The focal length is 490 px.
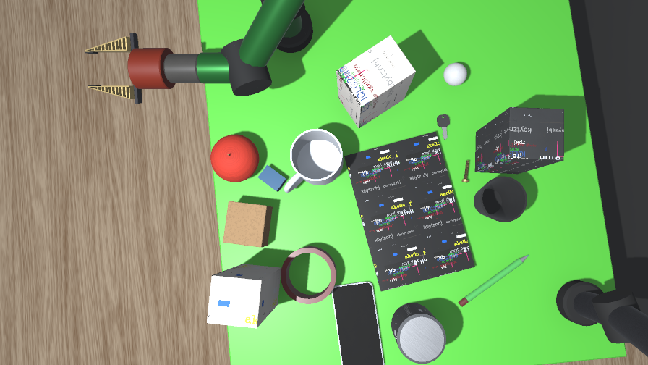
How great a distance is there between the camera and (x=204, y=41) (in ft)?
2.97

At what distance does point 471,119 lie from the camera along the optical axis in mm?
866

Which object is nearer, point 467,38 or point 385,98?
point 385,98

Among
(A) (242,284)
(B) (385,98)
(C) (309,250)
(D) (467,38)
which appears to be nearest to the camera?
(A) (242,284)

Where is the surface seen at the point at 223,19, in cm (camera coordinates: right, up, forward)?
(-18.6, 30.2, 90.6)

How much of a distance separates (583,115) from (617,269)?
41.0cm

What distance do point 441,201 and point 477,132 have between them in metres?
0.14

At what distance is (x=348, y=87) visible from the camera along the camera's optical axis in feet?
2.35

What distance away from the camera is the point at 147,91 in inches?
74.19

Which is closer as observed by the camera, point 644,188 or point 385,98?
point 385,98

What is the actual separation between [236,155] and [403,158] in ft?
0.95

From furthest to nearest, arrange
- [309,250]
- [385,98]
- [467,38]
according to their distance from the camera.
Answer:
[467,38] > [309,250] > [385,98]

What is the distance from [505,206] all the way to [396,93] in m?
0.27

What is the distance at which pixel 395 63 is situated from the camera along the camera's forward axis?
0.71 metres

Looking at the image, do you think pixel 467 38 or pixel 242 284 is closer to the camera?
pixel 242 284

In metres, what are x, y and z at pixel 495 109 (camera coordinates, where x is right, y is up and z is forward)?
(0.304, 0.129, 0.865)

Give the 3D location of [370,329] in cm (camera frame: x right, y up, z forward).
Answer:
(8.0, -25.3, 83.7)

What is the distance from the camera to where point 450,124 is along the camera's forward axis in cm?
86.7

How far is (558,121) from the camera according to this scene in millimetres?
674

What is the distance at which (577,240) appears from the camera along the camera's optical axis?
839 mm

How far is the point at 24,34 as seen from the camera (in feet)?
6.33

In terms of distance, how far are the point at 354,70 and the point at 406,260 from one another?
1.105 ft

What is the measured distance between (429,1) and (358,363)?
0.65 meters
